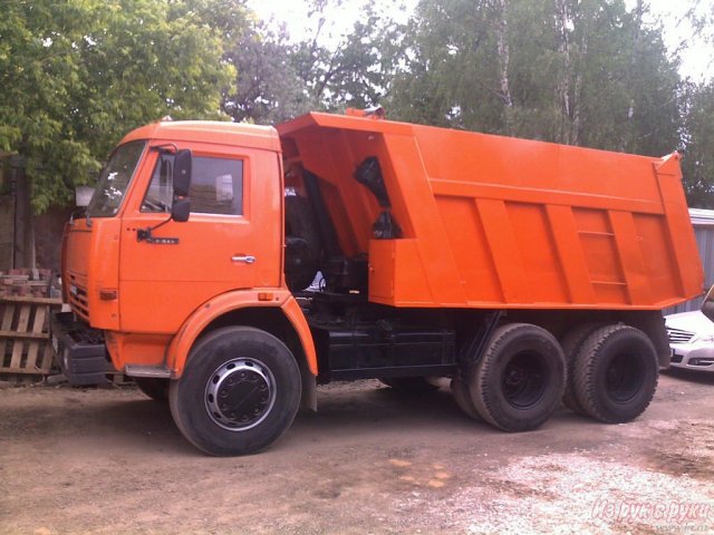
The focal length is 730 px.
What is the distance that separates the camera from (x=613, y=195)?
296 inches

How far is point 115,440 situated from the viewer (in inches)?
249

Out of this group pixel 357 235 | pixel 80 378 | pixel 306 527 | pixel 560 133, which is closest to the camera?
pixel 306 527

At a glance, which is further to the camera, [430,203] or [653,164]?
[653,164]

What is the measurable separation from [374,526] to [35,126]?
6232 millimetres

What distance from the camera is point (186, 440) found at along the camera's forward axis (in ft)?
20.9

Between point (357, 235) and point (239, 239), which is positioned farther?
point (357, 235)

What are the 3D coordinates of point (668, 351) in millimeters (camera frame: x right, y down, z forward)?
(3502, 946, 8188)

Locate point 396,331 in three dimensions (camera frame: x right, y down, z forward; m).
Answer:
(0.37, 0.60, 6.82)

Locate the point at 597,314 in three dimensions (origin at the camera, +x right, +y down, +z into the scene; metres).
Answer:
(2.55, 0.50, 7.75)

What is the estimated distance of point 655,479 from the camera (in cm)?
568

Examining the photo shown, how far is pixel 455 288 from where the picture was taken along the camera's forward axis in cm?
668

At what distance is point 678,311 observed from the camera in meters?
13.4

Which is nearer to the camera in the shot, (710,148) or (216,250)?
(216,250)

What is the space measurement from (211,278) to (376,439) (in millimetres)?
2246

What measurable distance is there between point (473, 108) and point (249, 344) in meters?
14.7

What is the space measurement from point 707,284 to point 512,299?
8850mm

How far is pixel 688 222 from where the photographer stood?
803 cm

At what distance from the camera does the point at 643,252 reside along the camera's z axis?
25.4ft

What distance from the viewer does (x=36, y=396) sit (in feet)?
25.7

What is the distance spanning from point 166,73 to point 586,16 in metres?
11.9

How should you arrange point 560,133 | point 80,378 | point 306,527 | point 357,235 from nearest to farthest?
point 306,527 < point 80,378 < point 357,235 < point 560,133

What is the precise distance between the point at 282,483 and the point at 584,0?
1576 centimetres
